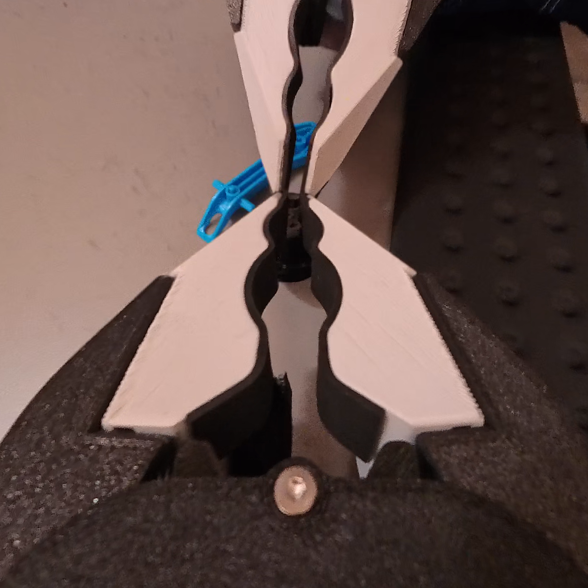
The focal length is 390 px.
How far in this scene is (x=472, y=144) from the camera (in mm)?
199

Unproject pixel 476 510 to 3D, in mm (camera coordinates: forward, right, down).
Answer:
(54, 23, 26)

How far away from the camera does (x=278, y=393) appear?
0.172 m

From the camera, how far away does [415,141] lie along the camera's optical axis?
0.677 feet

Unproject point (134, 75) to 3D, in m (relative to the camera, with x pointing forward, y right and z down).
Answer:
(0.255, -0.111, -0.154)

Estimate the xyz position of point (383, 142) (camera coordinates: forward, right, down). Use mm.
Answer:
(226, 55, -94)

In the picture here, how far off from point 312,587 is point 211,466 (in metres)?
0.021

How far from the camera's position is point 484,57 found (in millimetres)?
229

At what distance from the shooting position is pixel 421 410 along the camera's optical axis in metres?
0.069

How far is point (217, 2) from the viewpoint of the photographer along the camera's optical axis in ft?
0.955

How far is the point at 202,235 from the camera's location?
200mm

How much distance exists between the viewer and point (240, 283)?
0.307 feet

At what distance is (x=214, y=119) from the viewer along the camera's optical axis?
0.779 ft
